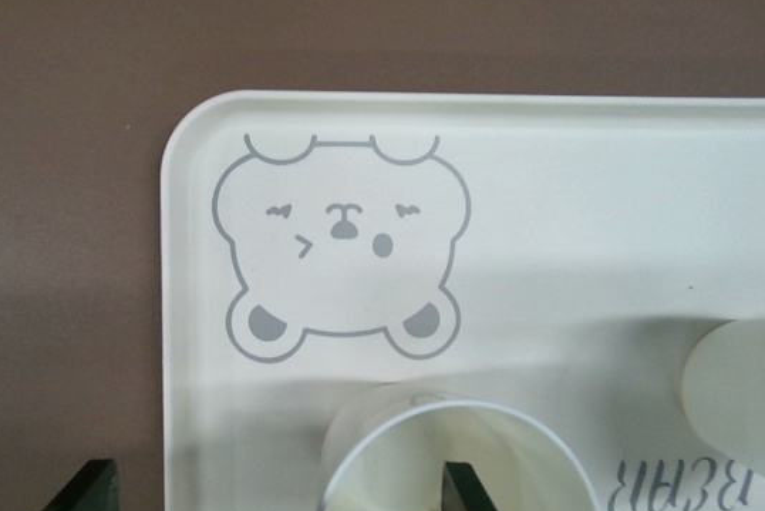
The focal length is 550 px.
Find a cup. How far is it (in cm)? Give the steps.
Position in the image: (725, 366)
Endpoints: (723, 325), (723, 451)
Apparent span = 451 - 325 = 126 px
Real span ≈ 5.1 cm
Depth = focal length · real span / apparent span = 550 · 5.1 / 126 = 22.3 cm
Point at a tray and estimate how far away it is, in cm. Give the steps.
Position in the image: (532, 255)
Endpoints: (164, 355), (686, 355)
Apparent span = 686 - 164 = 522 px
Real span ≈ 21.5 cm
Depth = focal length · real span / apparent span = 550 · 21.5 / 522 = 22.7 cm
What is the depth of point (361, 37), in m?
0.23
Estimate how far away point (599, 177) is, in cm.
22.9
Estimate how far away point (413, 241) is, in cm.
22.3
